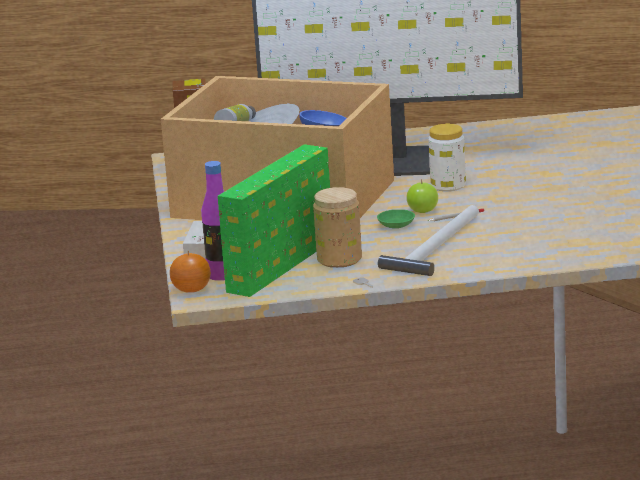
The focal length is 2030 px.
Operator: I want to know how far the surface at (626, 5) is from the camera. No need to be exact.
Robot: approximately 656 cm
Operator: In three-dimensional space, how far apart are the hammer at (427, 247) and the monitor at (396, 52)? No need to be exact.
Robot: approximately 61 cm
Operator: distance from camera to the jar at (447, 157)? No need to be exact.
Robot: approximately 429 cm
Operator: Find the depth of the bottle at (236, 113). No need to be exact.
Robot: approximately 426 cm
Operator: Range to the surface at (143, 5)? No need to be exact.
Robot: approximately 676 cm
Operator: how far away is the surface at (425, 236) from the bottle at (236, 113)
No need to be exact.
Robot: approximately 49 cm
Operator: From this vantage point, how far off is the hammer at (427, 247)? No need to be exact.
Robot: approximately 398 cm
